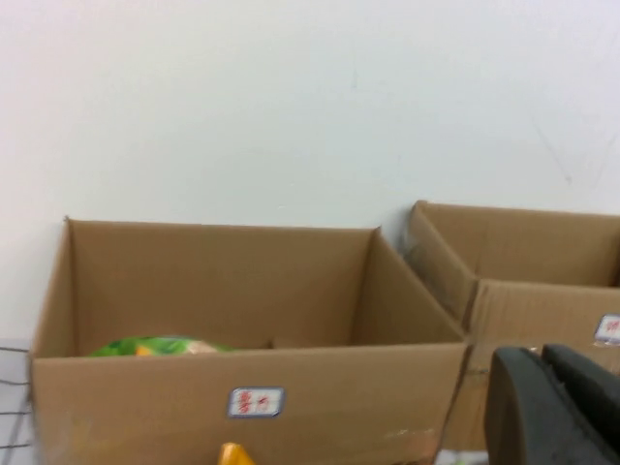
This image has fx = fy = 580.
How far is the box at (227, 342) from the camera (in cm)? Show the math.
True size ≈ 30.9 cm
Edge pixels: (34, 342), (463, 342)
Size in the image = 463 − 34 = 429 px
Distance = focal length × true size / size in the image = 580 × 30.9 / 429 = 41.8 cm
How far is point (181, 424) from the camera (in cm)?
40.4
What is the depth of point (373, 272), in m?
0.621
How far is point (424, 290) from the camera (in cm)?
52.3
